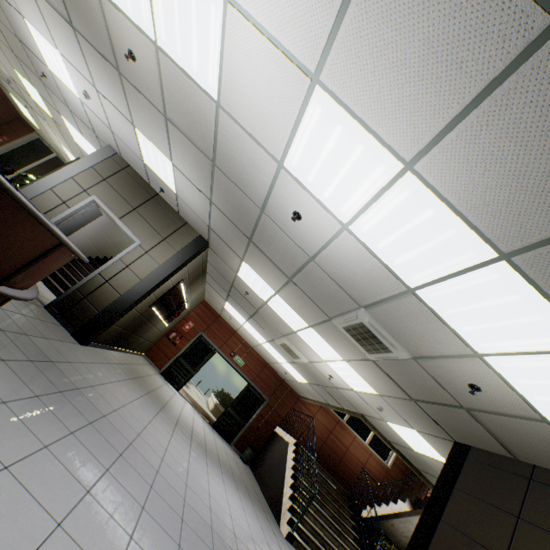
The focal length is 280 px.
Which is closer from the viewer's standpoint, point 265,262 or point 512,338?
point 512,338

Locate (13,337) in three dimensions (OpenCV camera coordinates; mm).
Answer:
(-3135, 747, 3295)

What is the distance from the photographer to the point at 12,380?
2588 millimetres

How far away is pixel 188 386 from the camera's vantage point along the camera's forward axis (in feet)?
81.3

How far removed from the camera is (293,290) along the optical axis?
513 centimetres

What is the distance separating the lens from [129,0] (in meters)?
2.97

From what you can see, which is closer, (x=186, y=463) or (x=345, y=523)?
(x=186, y=463)

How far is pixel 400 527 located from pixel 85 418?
10.2 m

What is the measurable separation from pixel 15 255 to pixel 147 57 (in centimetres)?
320

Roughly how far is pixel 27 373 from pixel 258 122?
3.59m

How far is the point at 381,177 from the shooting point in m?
2.34

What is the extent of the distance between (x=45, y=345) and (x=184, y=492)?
282 cm

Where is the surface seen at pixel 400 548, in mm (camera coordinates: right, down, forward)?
(4092, 8896, 8938)

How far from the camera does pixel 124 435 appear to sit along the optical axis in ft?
11.9

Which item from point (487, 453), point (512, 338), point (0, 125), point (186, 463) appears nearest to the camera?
point (512, 338)

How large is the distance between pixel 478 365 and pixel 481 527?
7.69ft

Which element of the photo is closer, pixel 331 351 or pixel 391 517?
pixel 331 351

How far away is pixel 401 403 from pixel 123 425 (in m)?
4.74

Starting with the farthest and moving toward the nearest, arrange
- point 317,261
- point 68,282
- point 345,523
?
point 345,523
point 68,282
point 317,261

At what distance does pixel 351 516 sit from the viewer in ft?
27.9

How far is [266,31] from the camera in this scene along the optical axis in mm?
2182

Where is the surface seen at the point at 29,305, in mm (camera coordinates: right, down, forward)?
(-4207, 523, 4715)

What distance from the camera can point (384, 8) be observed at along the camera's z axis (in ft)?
5.25
